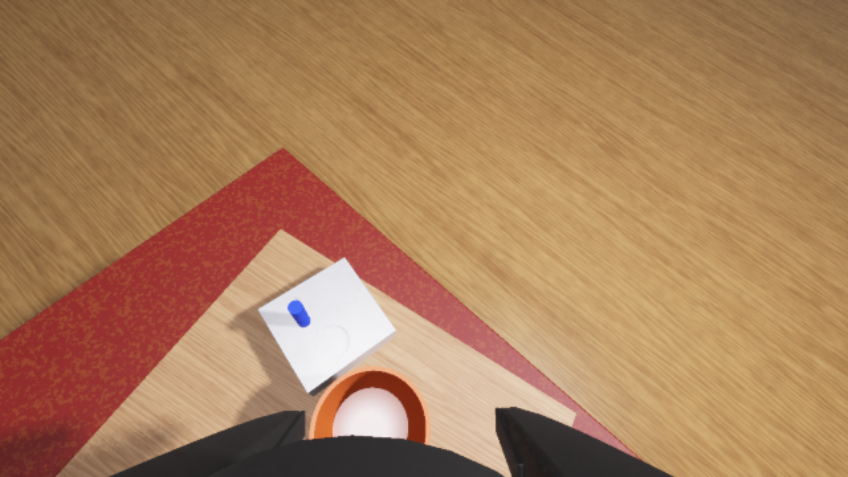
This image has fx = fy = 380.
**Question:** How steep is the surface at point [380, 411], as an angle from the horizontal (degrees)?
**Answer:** 0°.

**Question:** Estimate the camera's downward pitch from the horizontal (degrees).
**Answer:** 63°.

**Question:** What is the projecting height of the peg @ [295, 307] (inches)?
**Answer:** 1.8 in.

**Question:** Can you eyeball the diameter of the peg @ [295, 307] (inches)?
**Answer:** 0.4 in.

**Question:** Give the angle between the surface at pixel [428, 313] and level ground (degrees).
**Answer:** 0°.

